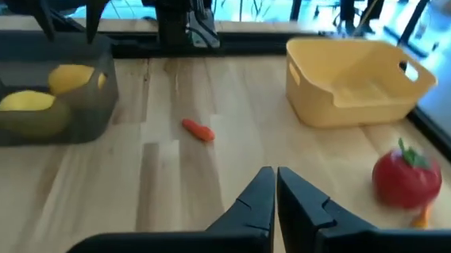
How far left or right of the fingertips is the red fruit at column 406, row 174? No need to be exact. Answer in a sentence.
The lateral shift required before the jaws line up with the red fruit at column 406, row 174 is 14 cm right.

how far to the yellow lemon at column 69, row 77 from gripper tips in each direction
No need to be exact. Answer in a sentence.
The TCP reaches the yellow lemon at column 69, row 77 after a tool-frame translation of 24 cm left, 1 cm up and 23 cm forward.

Tell me the along-axis distance from the gripper's tips to the red fruit at column 406, row 174. No need to be exact. Answer in a sentence.
The approach-axis offset between the TCP and the red fruit at column 406, row 174 is 13 cm.

how far left-right is the yellow basket at column 351, row 89 relative to the hand
No need to be exact. Answer in a sentence.
The lateral offset of the yellow basket at column 351, row 89 from the gripper fingertips is 16 cm right.

would 26 cm of forward travel leave the gripper short of the yellow basket at column 351, row 89
Answer yes or no.
Yes.

